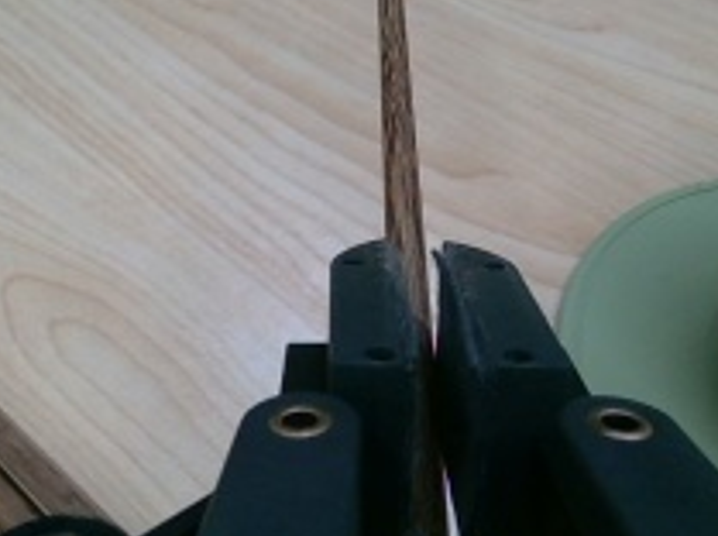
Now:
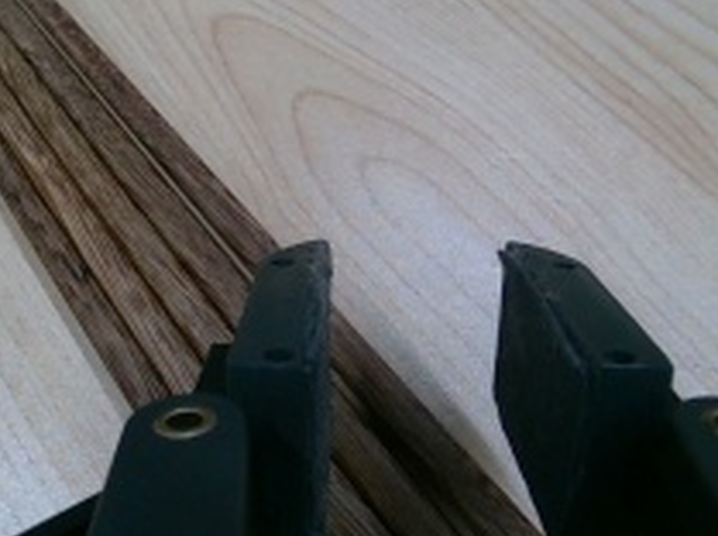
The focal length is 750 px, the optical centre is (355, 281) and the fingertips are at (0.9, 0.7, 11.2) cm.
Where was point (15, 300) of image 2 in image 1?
out of view
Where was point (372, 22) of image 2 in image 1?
[66, 218]
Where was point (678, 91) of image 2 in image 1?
[285, 243]
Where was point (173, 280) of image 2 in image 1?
out of view
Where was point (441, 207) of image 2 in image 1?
[110, 351]
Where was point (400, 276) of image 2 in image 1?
[81, 413]
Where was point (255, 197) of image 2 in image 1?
out of view
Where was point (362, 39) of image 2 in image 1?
[58, 232]
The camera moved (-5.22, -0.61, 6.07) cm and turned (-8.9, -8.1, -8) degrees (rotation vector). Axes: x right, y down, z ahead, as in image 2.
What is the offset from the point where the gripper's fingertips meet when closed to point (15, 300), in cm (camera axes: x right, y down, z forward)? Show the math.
In image 1: out of view, so can't triangulate
Depth by eye ~ 13.1 cm
Right of the camera = (x - centre x) * depth / focal length = (15 - 355) * 13.1 / 750 = -5.9 cm
Down from the camera = (y - centre y) * depth / focal length = (300 - 281) * 13.1 / 750 = 0.3 cm
Offset = (right, down, depth) - fingertips = (-5.9, 0.3, 13.1) - (0.9, 0.7, 11.2) = (-6.8, -0.4, 1.9) cm
Between the fingers? no
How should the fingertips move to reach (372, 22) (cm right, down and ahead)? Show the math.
In image 1: (66, 218)
Lens distortion: small
Corrected for the turn = (66, 218) rotated by (8.9, 8.1, 8) degrees = (195, 71)
Shift in x = 195 - 372 = -177 px
Pixels from centre = 195 - 355 = -160 px
Depth = (focal length * move right - pixels from centre * move ahead) / shift = (750 * (-5.22) - (-160) * 6.07) / (-177) = (-3915 - (-971.2)) / (-177) = -2943.8 / (-177) = 16.6 cm
Right of the camera = (x - centre x) * depth / focal length = (372 - 355) * 16.6 / 750 = 0.4 cm
Down from the camera = (y - centre y) * depth / focal length = (22 - 281) * 16.6 / 750 = -5.7 cm
Offset = (right, down, depth) - fingertips = (0.4, -5.7, 16.6) - (0.9, 0.7, 11.2) = (-0.5, -6.4, 5.4) cm
Between the fingers? no
